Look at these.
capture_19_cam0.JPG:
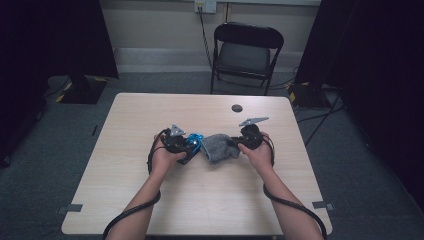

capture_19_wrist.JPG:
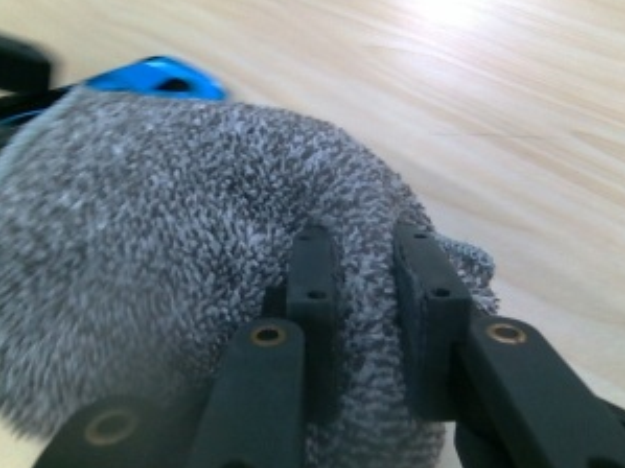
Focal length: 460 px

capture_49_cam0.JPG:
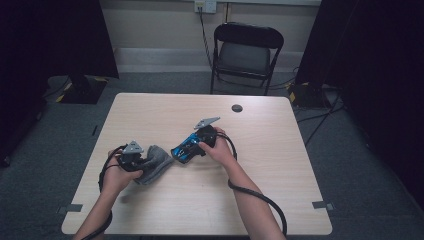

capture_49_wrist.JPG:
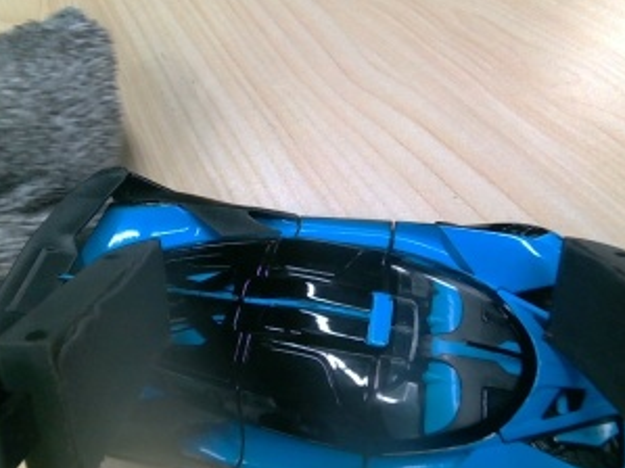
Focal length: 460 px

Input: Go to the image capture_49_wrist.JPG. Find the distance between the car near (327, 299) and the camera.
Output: 96 millimetres
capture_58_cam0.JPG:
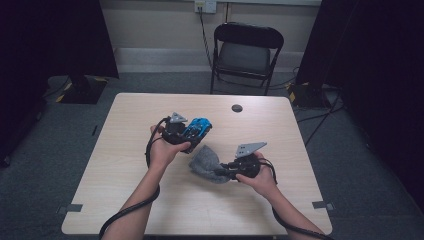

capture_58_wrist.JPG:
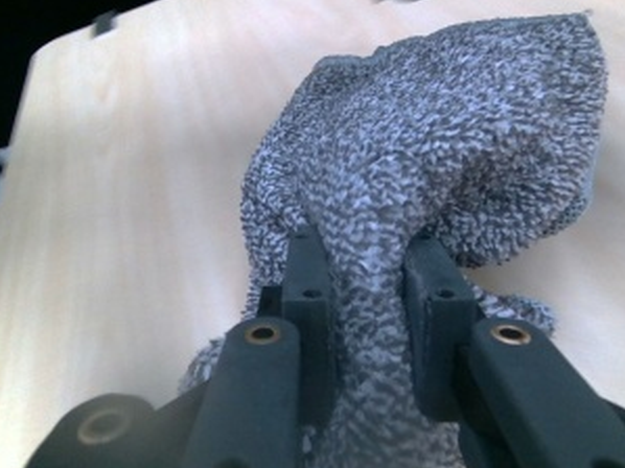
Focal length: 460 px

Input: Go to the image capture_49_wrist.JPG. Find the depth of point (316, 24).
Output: 208 millimetres
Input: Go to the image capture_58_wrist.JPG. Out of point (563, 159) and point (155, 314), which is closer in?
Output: point (563, 159)
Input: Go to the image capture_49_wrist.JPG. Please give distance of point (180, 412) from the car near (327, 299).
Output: 36 millimetres
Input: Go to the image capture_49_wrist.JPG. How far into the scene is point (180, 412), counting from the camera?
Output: 85 millimetres
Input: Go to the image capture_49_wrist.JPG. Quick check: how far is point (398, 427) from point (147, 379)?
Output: 47 millimetres
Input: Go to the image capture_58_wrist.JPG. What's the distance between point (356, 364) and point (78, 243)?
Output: 212 millimetres
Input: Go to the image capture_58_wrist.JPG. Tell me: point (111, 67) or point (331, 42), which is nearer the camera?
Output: point (331, 42)
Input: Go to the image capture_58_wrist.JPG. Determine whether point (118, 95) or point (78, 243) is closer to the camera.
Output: point (78, 243)
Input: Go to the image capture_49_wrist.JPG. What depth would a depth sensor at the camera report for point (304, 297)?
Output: 97 millimetres
